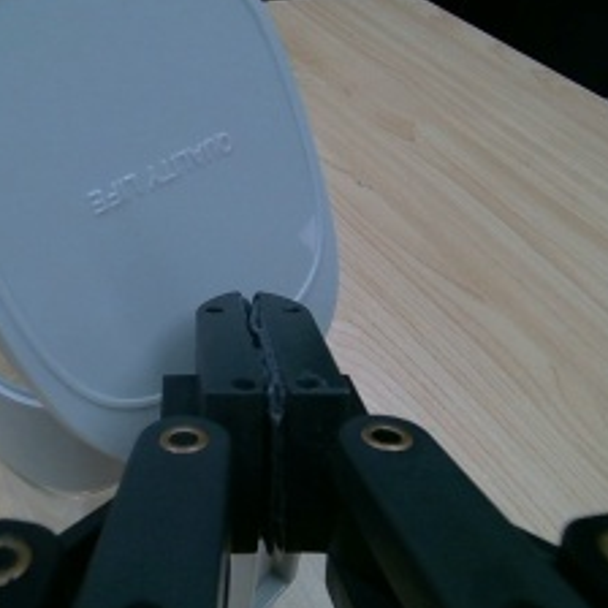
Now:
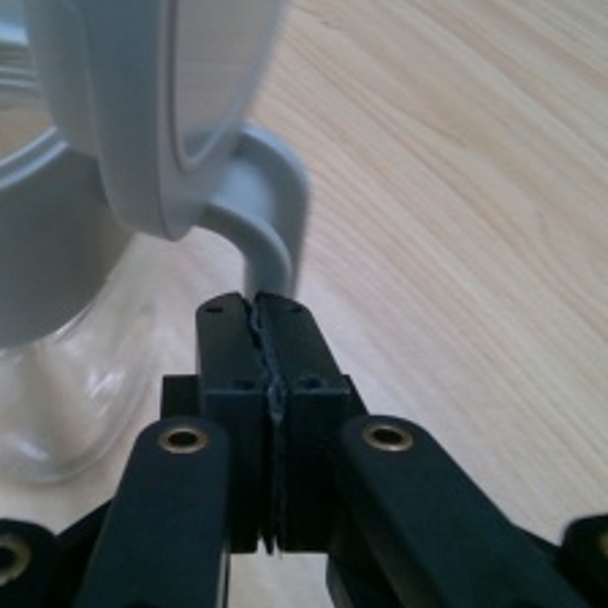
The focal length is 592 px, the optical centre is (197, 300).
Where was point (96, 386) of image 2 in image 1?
hidden
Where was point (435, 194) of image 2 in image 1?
[461, 347]
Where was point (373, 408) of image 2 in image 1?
hidden
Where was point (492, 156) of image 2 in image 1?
[509, 311]
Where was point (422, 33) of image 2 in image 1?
[442, 192]
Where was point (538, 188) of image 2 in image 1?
[551, 343]
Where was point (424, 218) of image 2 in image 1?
[453, 371]
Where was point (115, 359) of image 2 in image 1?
hidden
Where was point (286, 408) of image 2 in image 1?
on the gripper
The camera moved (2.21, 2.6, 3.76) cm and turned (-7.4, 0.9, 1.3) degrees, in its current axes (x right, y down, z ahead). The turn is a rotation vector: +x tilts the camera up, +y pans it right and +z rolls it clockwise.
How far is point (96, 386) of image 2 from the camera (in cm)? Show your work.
Match in image 1: hidden, so can't triangulate
Depth by eye: about 17.6 cm
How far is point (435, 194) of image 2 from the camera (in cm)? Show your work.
Match in image 1: (461, 347)
Lens distortion: small
With the camera's turn undone = (461, 347) rotated by (7.4, -0.9, -1.3) degrees = (450, 265)
Parallax in y = 265 - 194 = 71 px
Pixels from centre = 265 - 300 = -35 px
Depth = (focal length * move down - pixels from centre * move ahead) / parallax = (592 * 2.6 - (-35) * 3.76) / 71 = (1539.2 - (-131.6)) / 71 = 1670.8 / 71 = 23.5 cm
